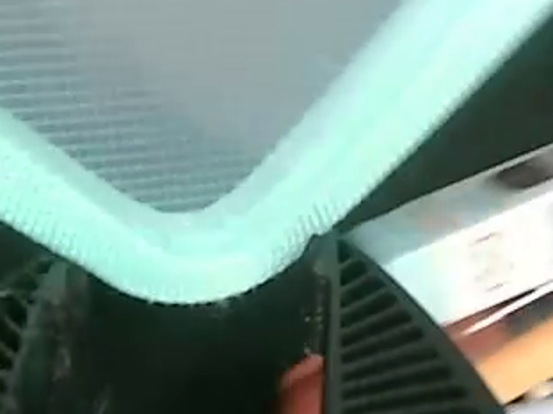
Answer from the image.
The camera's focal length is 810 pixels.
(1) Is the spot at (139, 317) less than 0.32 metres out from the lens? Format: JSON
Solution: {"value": true}
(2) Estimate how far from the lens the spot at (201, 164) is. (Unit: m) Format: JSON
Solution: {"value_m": 0.14}
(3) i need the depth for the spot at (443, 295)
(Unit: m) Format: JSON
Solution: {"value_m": 0.14}
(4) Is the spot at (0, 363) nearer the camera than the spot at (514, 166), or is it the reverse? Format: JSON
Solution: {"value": "spot at (0, 363)"}
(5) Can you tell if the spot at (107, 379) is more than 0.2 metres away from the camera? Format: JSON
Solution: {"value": false}
